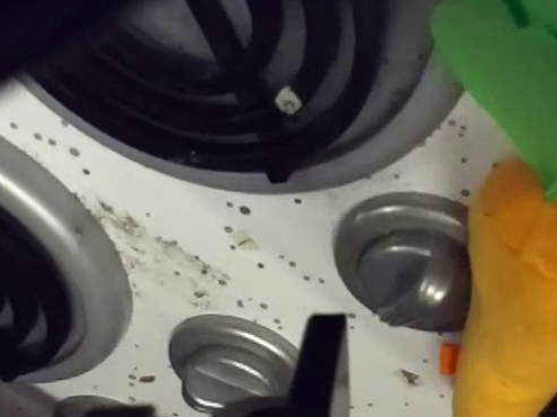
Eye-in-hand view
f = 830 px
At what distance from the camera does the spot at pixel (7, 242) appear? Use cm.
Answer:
27.3
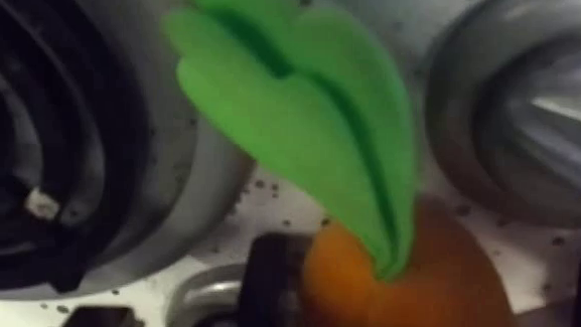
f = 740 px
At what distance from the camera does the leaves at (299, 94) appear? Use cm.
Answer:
10.9
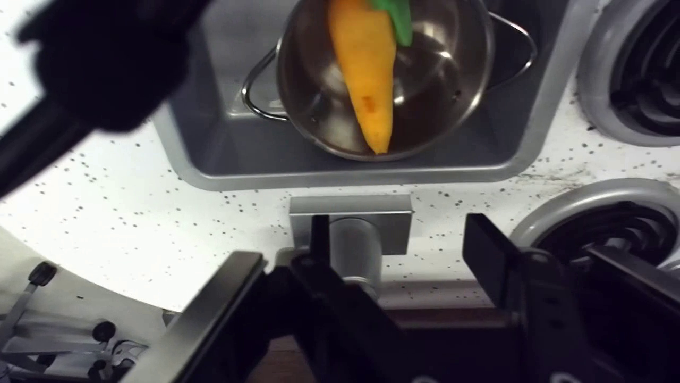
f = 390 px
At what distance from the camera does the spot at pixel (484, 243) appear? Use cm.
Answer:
14.9
